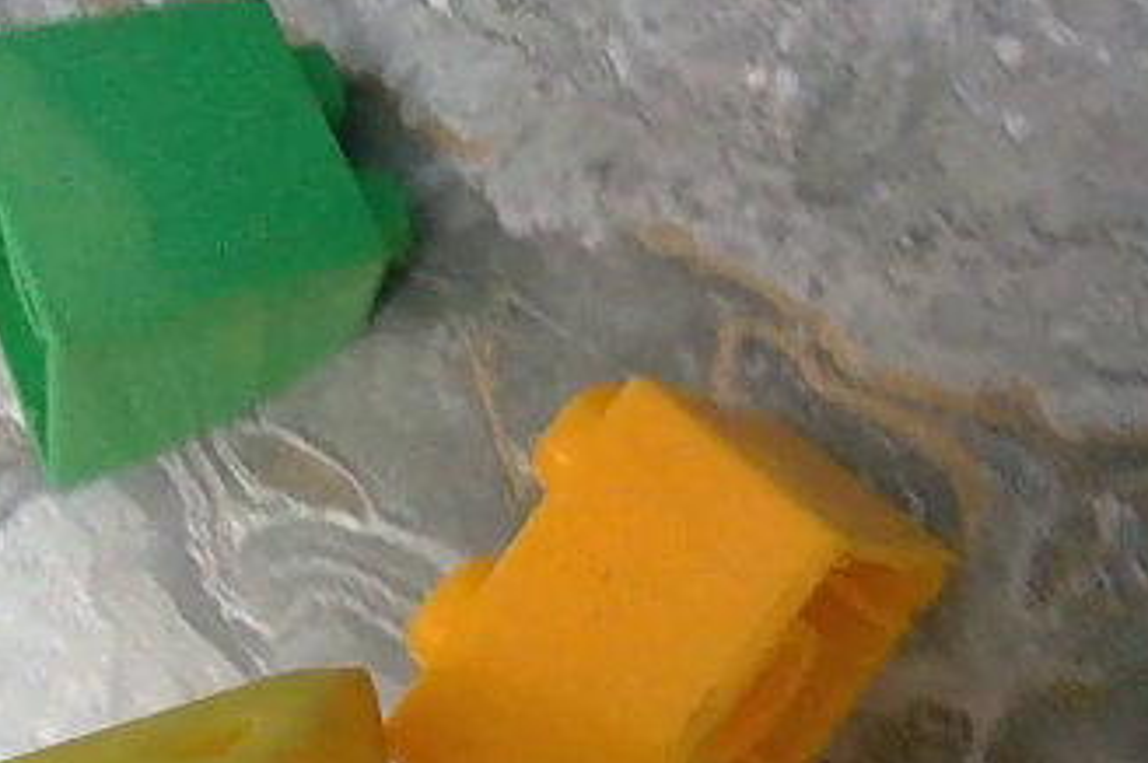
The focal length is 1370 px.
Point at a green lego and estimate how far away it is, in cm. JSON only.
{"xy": [162, 225], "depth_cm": 11.5}
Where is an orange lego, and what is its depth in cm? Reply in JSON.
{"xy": [659, 645], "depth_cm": 9.2}
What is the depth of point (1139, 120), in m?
0.12
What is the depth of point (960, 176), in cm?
12.2
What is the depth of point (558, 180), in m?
0.13
